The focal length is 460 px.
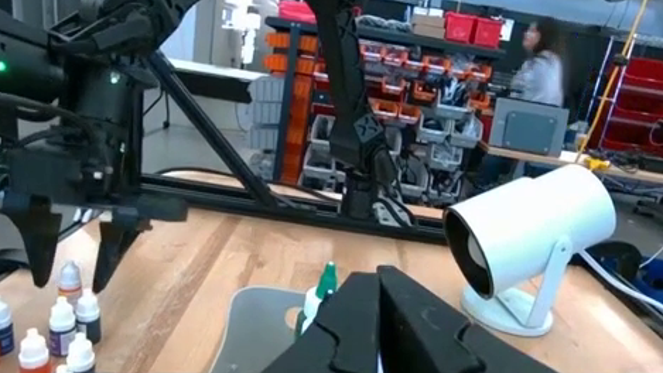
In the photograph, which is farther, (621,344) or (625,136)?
(625,136)

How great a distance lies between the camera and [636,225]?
11.055 ft

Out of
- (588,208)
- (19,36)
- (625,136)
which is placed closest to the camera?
(19,36)

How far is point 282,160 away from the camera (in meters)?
2.56

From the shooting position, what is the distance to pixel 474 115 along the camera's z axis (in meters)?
2.16

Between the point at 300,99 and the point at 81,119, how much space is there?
2.10 metres

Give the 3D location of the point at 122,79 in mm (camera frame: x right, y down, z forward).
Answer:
(-184, -94, 405)

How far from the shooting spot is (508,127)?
2.15m

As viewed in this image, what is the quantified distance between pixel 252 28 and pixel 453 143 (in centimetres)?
291.7

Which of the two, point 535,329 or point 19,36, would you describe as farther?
point 535,329

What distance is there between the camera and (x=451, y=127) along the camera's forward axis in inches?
83.64

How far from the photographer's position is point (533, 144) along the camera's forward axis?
2.15m

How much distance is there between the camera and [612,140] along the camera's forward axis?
3635mm

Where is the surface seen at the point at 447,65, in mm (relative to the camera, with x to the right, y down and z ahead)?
(524, -545, 2094)

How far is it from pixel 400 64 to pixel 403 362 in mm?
2131

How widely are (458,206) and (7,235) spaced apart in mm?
2315

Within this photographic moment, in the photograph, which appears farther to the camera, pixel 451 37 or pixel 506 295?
pixel 451 37

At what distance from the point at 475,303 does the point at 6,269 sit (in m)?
0.50

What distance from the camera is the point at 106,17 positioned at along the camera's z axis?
1.237ft

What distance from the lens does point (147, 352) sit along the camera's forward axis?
0.38 m

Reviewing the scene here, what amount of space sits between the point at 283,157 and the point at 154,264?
205.7cm

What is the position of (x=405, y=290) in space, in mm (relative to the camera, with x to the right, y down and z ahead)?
(14, 20, 89)

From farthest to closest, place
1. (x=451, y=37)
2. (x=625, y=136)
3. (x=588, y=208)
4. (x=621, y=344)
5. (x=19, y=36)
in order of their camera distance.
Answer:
1. (x=625, y=136)
2. (x=451, y=37)
3. (x=621, y=344)
4. (x=588, y=208)
5. (x=19, y=36)
